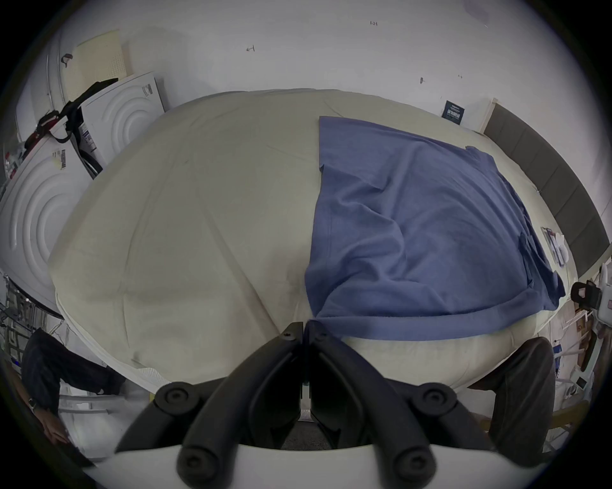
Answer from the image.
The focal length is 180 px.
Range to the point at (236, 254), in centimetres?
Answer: 18.5
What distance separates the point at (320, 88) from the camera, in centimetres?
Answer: 53.8
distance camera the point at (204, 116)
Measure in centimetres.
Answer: 34.8
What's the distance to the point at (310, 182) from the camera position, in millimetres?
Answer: 234
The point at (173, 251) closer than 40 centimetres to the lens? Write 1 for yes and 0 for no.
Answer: 1
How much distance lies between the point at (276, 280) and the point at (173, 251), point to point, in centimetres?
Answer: 13.6
